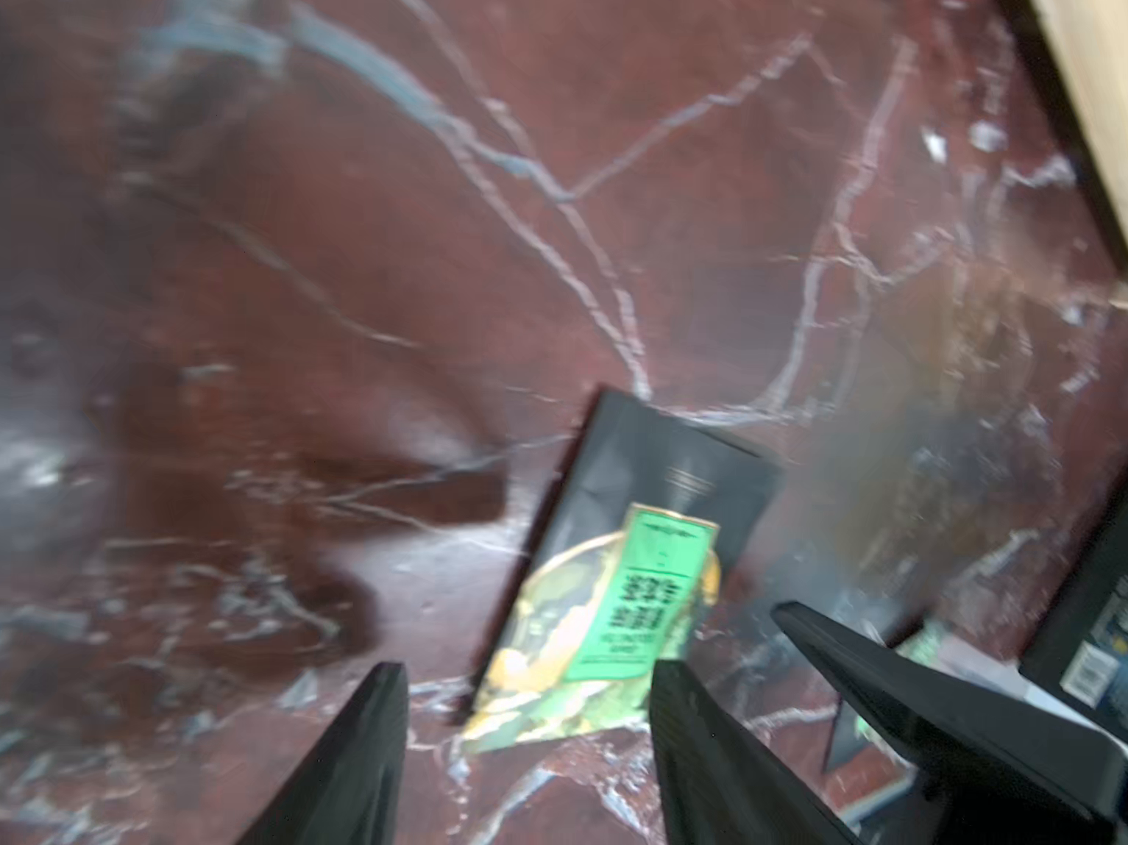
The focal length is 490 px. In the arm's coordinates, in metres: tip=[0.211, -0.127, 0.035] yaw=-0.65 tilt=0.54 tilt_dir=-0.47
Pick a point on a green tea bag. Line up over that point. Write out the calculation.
Green tea bag: pixel (624, 596)
Spot straight below the gripper: (476, 601)
Error right in the picture ≈ 0.040 m
Error up in the picture ≈ -0.013 m
Picture right, in the arm's axes = (cos(yaw), sin(yaw)) = (cos(-0.65), sin(-0.65)) = (0.796, -0.605)
Picture up, in the arm's axes = (-sin(yaw), cos(yaw)) = (0.605, 0.796)
Move = error right × picture right + error up × picture up = 0.040 × (0.796, -0.605) + (-0.013) × (0.605, 0.796) = (0.024, -0.035) m
Target = tip + move = (0.211, -0.127) + (0.024, -0.035) = (0.235, -0.162) m
Distance to move = √(0.024² + (-0.035)²) = 0.042 m
Lined up to begin with (within 0.02 m)? 0.042 ≥ 0.02, so no
